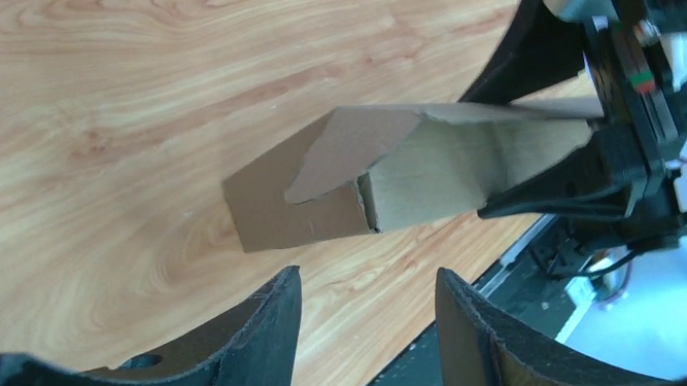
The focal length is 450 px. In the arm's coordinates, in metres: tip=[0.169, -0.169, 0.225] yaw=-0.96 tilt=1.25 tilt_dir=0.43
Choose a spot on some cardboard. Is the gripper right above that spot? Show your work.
Cardboard: pixel (389, 168)
Going straight down, the gripper lands at: (222, 325)
Error right in the picture ~ 0.030 m
Error up in the picture ~ 0.060 m
Picture right, in the arm's axes = (cos(yaw), sin(yaw)) = (cos(-0.96), sin(-0.96)) = (0.574, -0.819)
Picture up, in the arm's axes = (-sin(yaw), cos(yaw)) = (0.819, 0.574)
Move = error right * picture right + error up * picture up = 0.030 * (0.574, -0.819) + 0.060 * (0.819, 0.574) = (0.066, 0.010) m
Goal = tip + move = (0.169, -0.169) + (0.066, 0.010) = (0.235, -0.159) m
Distance to move = sqrt(0.066**2 + 0.010**2) = 0.067 m
Lined up (within 0.02 m)? 0.067 >= 0.02, so no
